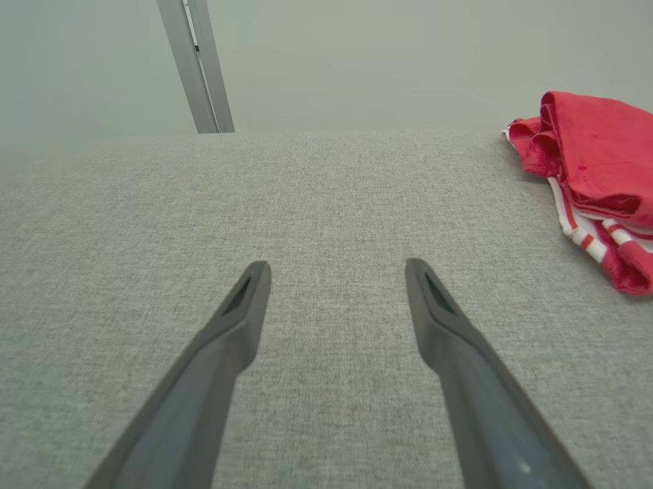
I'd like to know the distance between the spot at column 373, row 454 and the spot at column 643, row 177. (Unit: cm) 21.7 cm
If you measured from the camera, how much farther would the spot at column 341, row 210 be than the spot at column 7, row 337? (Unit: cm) 6.2 cm
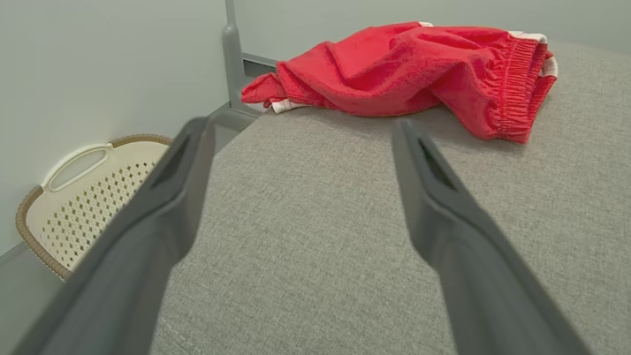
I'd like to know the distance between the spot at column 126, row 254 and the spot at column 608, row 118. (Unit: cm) 39.4 cm
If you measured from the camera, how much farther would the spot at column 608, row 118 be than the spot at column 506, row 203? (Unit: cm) 6.5 cm
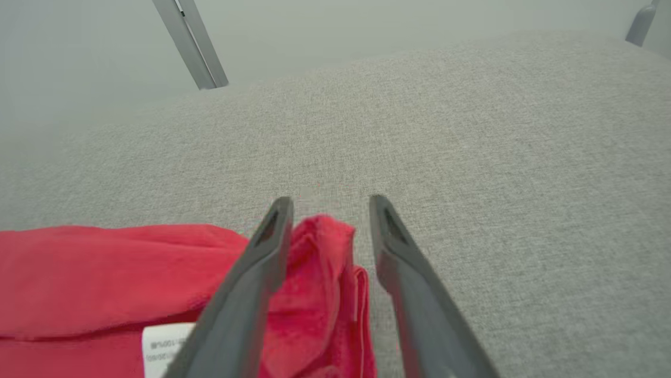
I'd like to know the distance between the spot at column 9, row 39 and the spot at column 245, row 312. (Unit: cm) 88.0 cm
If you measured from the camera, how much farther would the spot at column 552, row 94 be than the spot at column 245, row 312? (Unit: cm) 16.2 cm
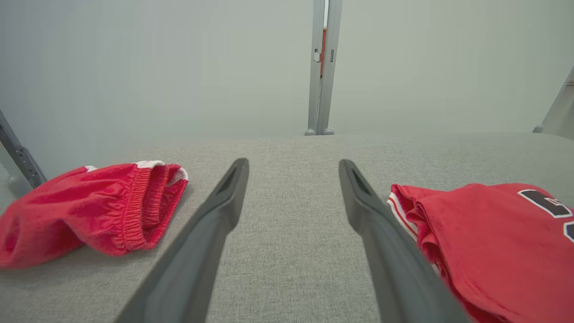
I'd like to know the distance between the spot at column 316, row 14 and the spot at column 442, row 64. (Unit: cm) 45.2 cm
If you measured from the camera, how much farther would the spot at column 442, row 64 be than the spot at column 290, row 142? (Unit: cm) 29.1 cm
